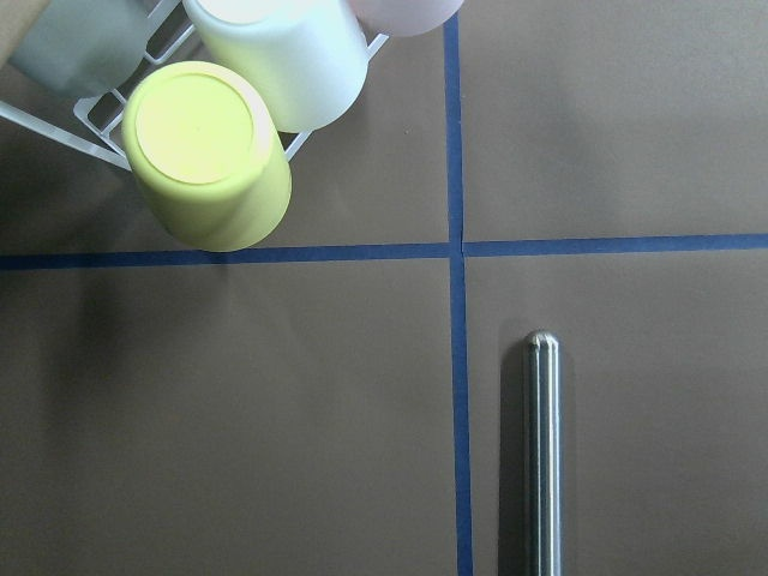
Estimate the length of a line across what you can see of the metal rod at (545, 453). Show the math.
Physical span ≈ 2.0 cm
Endpoints: (528, 453), (561, 453)
Span in pixels = 561 - 528 = 33 px
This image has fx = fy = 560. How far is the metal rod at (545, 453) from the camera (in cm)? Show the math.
Distance from the camera = focal length × physical span / span in pixels = 560 × 2.0 / 33 = 33.9 cm
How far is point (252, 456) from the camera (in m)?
0.369
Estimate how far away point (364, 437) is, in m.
0.366
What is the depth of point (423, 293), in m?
0.365
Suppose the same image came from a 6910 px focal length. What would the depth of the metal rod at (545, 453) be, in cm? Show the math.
Distance from the camera = focal length × physical span / span in pixels = 6910 × 2.0 / 33 = 418.8 cm
